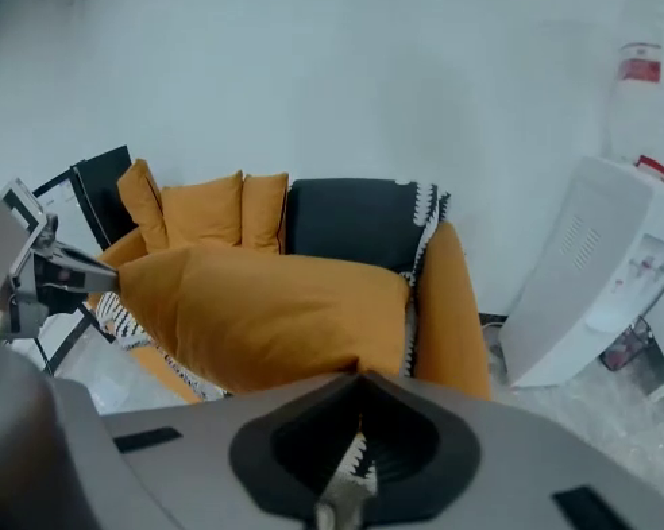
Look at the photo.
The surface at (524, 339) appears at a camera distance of 503 mm.
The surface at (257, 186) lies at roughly 618 mm from the camera.
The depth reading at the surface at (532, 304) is 492 mm.
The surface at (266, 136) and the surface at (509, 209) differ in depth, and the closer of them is the surface at (509, 209).
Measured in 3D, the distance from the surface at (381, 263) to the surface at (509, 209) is 438 mm.
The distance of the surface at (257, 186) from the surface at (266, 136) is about 210 mm.
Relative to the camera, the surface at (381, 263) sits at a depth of 613 mm.
